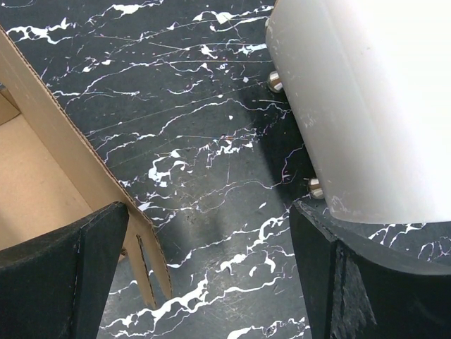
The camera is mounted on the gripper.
forward distance from the gripper tips along the approach axis to the cardboard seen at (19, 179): 4 in.
forward distance from the gripper tips along the approach axis to the white cylinder: 2 in.
the cardboard lateral offset from the jaws: 8 in left.
the white cylinder lateral offset from jaws: 4 in right.
